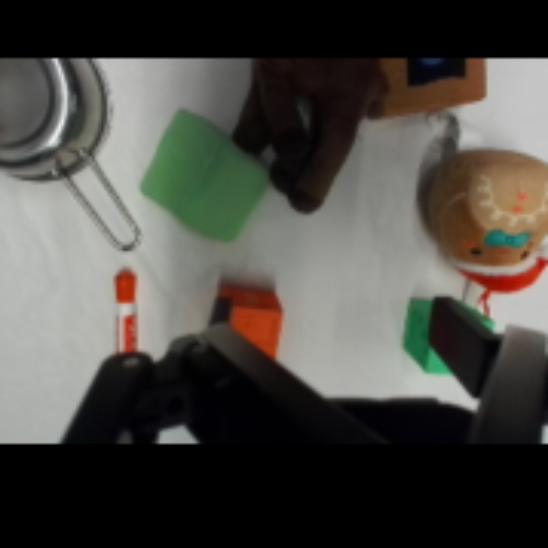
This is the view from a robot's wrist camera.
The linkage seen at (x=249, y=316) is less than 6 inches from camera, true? nope
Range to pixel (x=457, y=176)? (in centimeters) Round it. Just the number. 30
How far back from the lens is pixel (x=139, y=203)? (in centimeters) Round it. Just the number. 33
